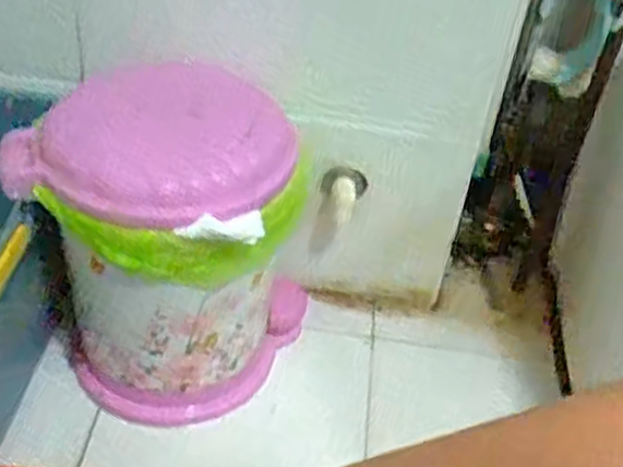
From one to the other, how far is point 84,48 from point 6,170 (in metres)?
0.213

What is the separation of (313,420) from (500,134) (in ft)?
1.401

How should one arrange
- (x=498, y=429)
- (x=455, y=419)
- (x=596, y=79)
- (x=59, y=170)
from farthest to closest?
(x=455, y=419)
(x=596, y=79)
(x=59, y=170)
(x=498, y=429)

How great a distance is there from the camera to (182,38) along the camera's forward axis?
0.922 meters

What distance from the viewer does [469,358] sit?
3.396 ft

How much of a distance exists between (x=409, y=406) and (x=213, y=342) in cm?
29.6

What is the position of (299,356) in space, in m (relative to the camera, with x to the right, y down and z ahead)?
(-0.015, 0.150, 0.991)

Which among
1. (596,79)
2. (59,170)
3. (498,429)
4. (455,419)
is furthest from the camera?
(455,419)

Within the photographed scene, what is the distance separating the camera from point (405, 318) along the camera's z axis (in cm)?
105.5

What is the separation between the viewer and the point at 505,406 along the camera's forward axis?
3.349 ft

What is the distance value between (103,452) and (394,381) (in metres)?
0.360

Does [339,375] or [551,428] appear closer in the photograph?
[551,428]

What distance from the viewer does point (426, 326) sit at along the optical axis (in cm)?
105.2

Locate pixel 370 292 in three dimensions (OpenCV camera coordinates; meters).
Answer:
(0.078, 0.078, 1.066)

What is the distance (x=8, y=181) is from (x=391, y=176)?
1.432ft

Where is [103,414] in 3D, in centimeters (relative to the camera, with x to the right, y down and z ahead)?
(-24.0, 20.8, 93.5)

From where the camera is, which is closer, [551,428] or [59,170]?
[551,428]

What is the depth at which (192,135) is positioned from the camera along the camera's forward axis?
0.728 m

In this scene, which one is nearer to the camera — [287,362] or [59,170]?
[59,170]

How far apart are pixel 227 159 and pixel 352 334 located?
382 mm

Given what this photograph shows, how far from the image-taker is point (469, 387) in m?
1.021

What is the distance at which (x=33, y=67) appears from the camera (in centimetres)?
92.8

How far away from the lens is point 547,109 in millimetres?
966
